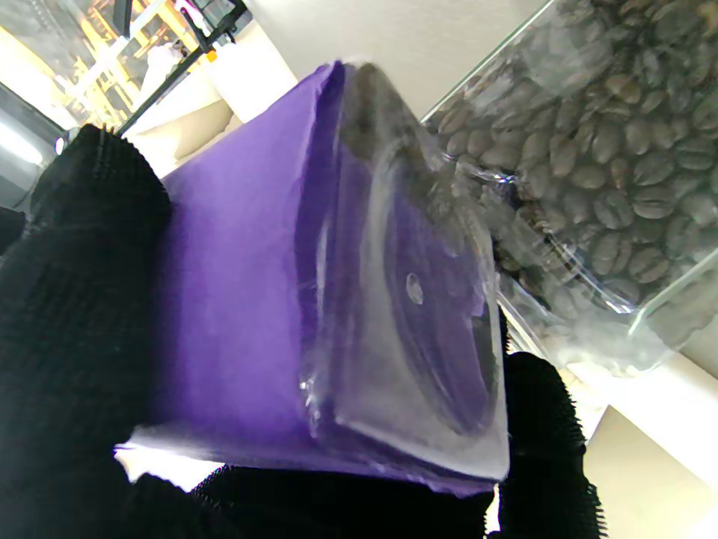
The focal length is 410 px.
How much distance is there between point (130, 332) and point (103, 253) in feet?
0.042

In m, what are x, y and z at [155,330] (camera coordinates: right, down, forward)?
(-0.033, 0.010, 0.062)

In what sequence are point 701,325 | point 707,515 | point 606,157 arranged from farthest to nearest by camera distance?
point 707,515
point 701,325
point 606,157

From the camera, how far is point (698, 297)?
0.417 feet

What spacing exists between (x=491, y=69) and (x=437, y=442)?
12.1 cm

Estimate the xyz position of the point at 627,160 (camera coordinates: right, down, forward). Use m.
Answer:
(0.068, -0.028, 0.117)

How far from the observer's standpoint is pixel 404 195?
0.074 m

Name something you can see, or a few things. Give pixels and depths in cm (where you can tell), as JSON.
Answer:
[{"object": "glass jar", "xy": [617, 150]}, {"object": "coffee jar", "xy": [251, 299], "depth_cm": 5.8}]

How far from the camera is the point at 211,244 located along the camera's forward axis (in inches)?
2.54

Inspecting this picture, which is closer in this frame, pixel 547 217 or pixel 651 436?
pixel 547 217

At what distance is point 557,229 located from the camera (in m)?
0.118

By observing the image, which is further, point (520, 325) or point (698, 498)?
point (698, 498)

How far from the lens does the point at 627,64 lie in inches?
4.71

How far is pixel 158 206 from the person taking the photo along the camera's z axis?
0.226ft

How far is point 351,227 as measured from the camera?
6.1 cm

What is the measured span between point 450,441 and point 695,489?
1.242 ft

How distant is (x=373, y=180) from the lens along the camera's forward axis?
0.067 m

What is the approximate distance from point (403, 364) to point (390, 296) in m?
0.011
